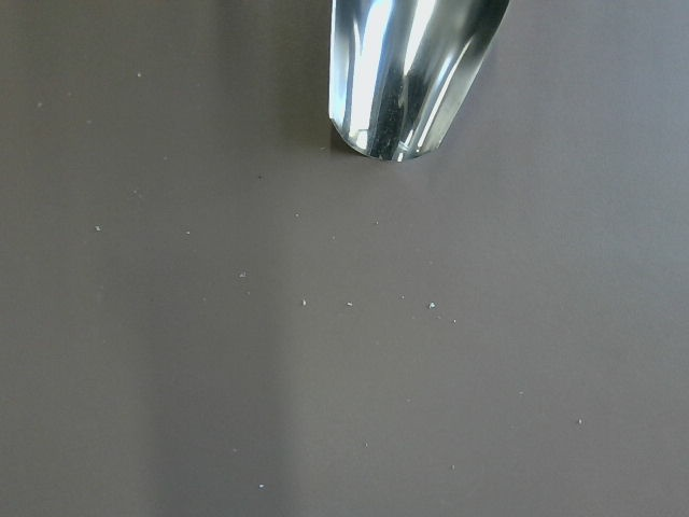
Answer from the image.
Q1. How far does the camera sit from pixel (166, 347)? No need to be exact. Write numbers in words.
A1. Thirty-two centimetres

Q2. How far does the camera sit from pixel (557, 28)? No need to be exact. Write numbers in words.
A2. Thirty-one centimetres

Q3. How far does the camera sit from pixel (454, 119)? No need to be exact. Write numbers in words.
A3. Thirty-one centimetres

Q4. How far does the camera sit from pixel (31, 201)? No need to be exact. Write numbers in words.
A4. Thirty-one centimetres

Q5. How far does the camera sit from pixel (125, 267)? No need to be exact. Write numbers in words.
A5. Thirty-one centimetres

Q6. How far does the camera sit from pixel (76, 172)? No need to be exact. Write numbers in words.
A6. Thirty-one centimetres

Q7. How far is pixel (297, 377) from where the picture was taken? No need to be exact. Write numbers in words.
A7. Thirty-two centimetres

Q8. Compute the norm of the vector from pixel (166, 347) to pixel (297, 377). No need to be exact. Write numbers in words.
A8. Nine centimetres

